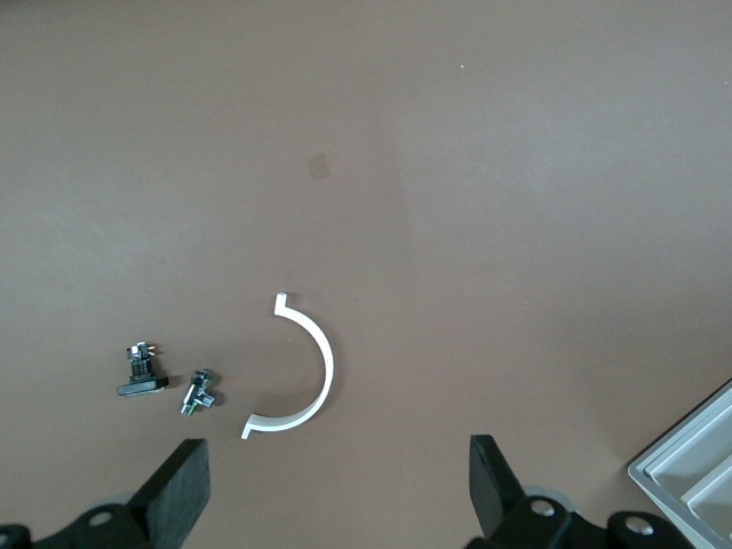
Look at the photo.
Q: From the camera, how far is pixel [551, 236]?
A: It's roughly 559 mm from the lens.
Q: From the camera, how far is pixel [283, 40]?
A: It's roughly 542 mm from the lens.
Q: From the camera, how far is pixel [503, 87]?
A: It's roughly 542 mm from the lens.
